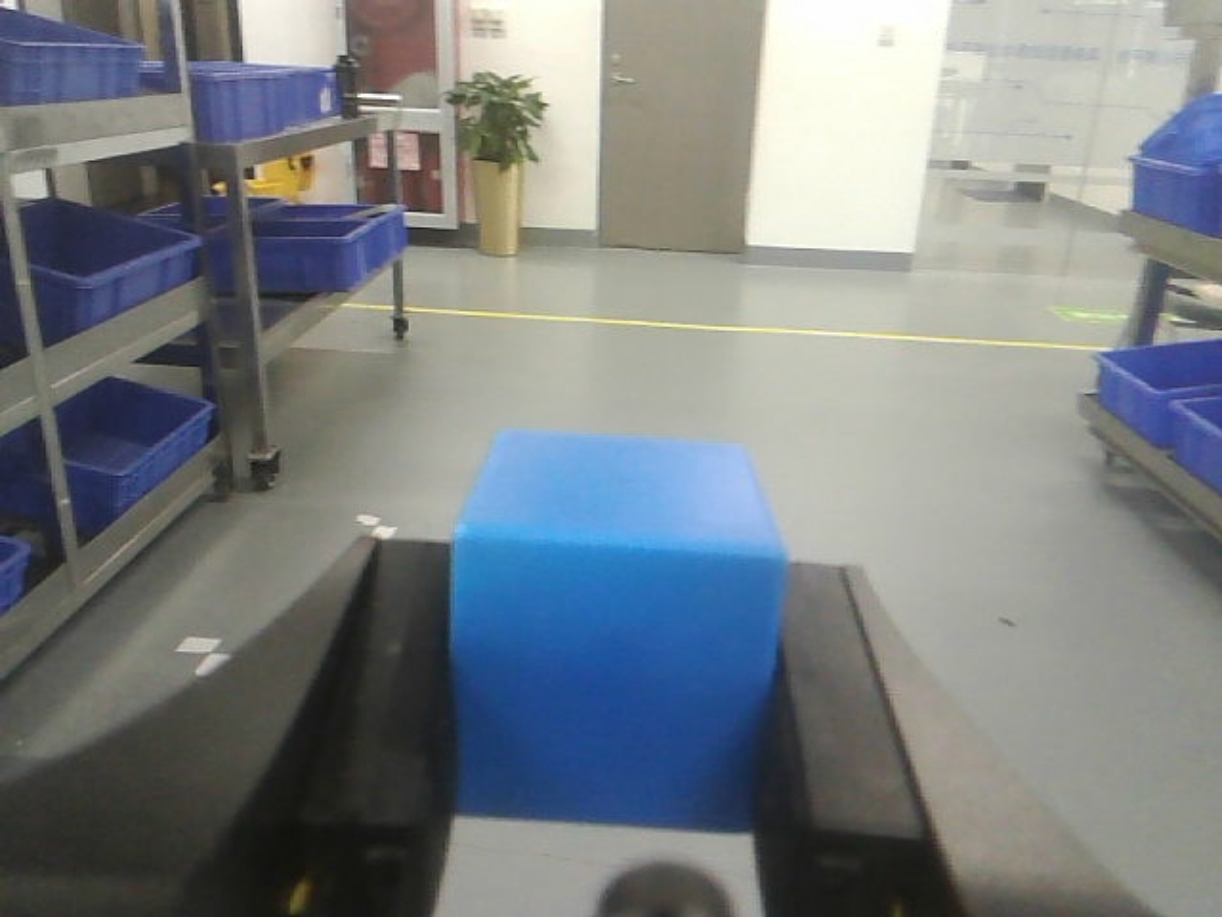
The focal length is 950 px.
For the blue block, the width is 3.1 cm.
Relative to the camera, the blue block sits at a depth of 8.9 cm.
